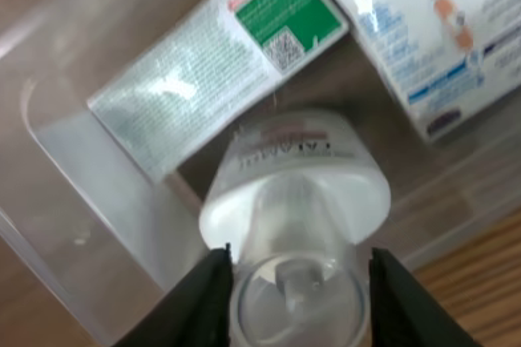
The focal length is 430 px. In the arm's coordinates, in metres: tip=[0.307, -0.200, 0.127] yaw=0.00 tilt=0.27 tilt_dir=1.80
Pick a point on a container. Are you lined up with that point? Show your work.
Container: pixel (35, 161)
Where the gripper would land: (312, 186)
Error right in the picture: about -0.165 m
Error up in the picture: about -0.023 m, ignoring height (the point only appears above the landing spot because of the viewpoint)
Picture right, in the arm's axes = (cos(yaw), sin(yaw)) = (cos(0.00), sin(0.00)) = (1.000, 0.000)
Picture up, in the arm's axes = (-sin(yaw), cos(yaw)) = (0.000, 1.000)
Move = error right * picture right + error up * picture up = -0.165 * (1.000, 0.000) + (-0.023) * (0.000, 1.000) = (-0.165, -0.023) m
New position = tip + move = (0.307, -0.200) + (-0.165, -0.023) = (0.142, -0.223) m
Length of the move = sqrt((-0.165)^2 + (-0.023)^2) = 0.167 m
Lined up (within 0.02 m)? 0.167 >= 0.02, so no
